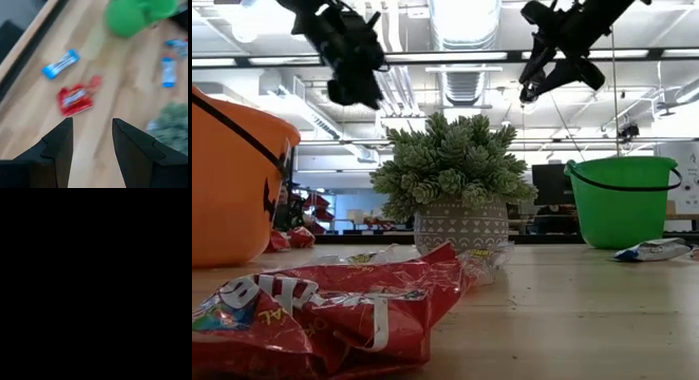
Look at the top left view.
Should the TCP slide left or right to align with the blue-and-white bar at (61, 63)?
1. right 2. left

2. left

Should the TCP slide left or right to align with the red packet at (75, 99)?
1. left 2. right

1. left

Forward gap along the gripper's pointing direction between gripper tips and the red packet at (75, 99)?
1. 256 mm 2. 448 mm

1. 256 mm

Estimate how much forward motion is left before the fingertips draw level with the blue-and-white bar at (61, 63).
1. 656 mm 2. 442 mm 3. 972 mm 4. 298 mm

4. 298 mm

